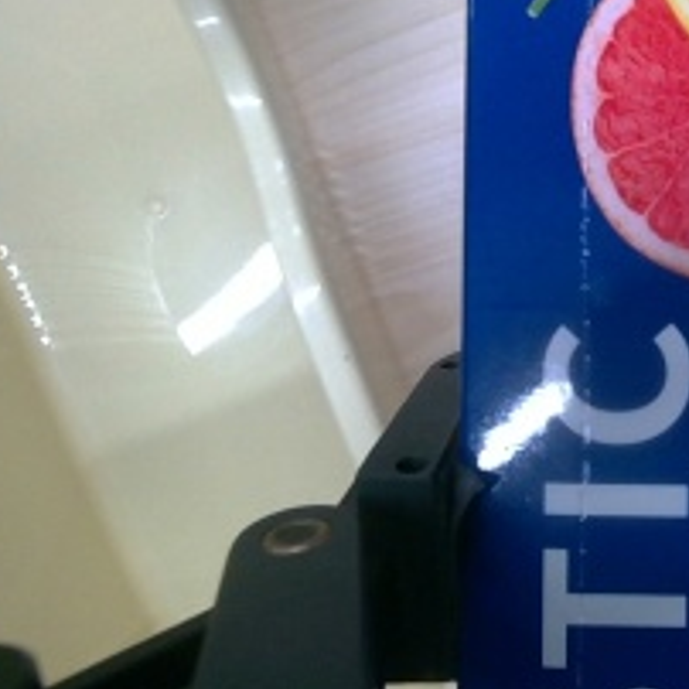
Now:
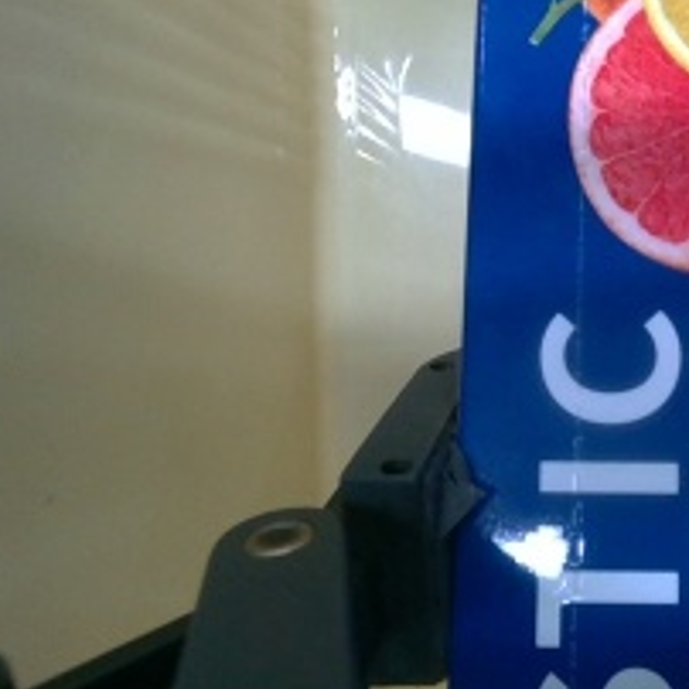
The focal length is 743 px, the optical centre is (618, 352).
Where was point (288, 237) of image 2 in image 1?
[10, 402]
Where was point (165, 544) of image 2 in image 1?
out of view
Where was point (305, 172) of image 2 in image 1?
[14, 353]
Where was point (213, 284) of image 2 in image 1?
out of view
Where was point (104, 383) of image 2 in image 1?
out of view
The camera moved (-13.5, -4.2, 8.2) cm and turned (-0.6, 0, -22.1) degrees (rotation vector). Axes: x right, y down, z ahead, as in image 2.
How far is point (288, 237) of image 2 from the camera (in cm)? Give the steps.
In image 1: (10, 402)
Lens distortion: too large to triangulate
Depth ≈ 20.4 cm
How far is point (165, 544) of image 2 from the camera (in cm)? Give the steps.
In image 1: out of view, so can't triangulate
Depth ≈ 14.3 cm
